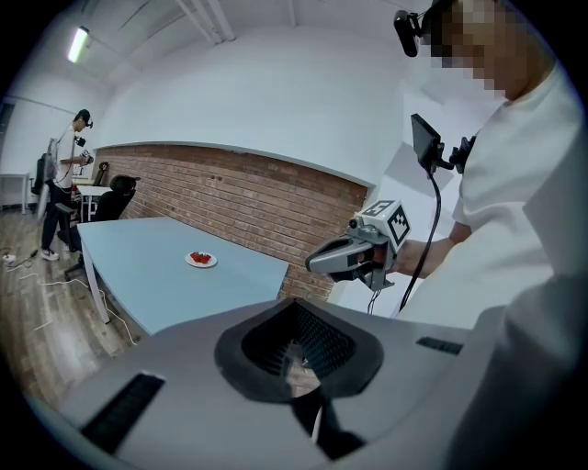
Question: What's the camera's distance to the plate in inches? Just the number. If it isn't there, say NOT_FOUND.
Answer: 24.4

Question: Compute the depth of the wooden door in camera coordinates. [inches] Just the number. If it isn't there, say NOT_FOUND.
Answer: NOT_FOUND

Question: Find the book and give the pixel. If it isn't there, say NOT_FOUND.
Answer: NOT_FOUND

